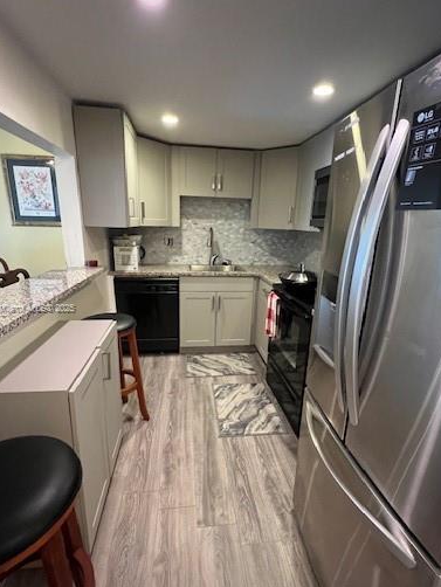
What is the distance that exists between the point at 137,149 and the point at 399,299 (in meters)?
2.90

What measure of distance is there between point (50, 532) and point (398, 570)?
910 millimetres

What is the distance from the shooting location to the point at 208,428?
7.02 ft

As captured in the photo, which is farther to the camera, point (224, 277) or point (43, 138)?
point (224, 277)

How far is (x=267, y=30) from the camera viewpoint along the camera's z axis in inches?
53.1

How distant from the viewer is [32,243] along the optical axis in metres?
3.22

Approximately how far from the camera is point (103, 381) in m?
1.50

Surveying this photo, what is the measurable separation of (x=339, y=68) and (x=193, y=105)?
101 cm

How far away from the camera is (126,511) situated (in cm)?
149

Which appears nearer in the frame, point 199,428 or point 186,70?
point 186,70

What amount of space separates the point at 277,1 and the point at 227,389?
2468 mm

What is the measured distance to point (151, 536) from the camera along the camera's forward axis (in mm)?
1367

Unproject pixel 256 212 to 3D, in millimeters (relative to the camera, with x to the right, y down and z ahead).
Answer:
(414, -907, 3441)

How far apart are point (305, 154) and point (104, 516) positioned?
323cm

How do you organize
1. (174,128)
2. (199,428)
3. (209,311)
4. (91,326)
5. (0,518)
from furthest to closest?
(209,311), (174,128), (199,428), (91,326), (0,518)

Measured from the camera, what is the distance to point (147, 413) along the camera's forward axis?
223cm

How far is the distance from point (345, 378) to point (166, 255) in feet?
9.94

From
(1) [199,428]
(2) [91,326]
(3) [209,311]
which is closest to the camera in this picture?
(2) [91,326]

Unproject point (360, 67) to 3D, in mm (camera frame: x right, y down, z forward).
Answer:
(735, -1176, 1626)

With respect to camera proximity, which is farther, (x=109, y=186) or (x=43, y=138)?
(x=109, y=186)

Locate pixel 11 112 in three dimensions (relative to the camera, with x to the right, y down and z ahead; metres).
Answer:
(-0.99, -0.85, 1.46)

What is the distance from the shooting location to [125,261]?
123 inches

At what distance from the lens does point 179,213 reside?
3.46 metres
